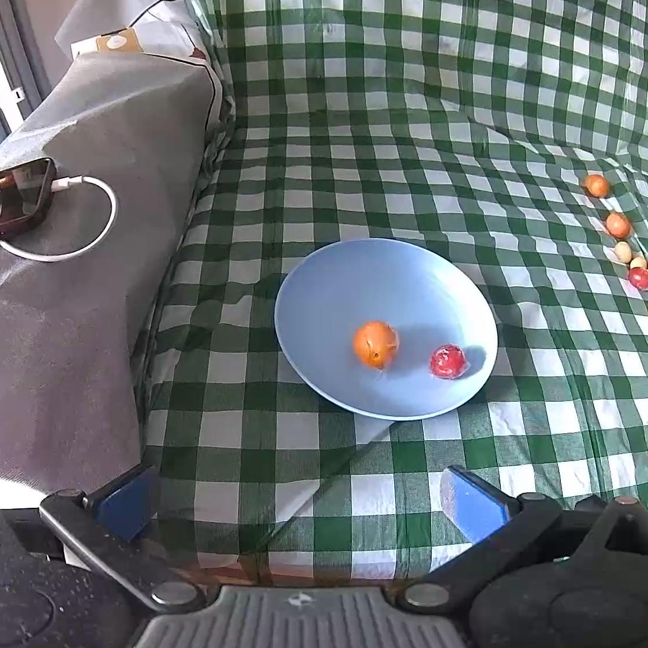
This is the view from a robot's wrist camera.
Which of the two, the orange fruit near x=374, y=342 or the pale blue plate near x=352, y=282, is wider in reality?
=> the pale blue plate
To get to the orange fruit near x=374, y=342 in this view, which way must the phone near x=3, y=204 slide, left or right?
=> right
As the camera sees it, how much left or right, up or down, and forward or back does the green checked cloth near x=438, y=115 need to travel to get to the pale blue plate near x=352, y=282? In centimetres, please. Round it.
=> left 16 centimetres / down 30 centimetres / back 14 centimetres
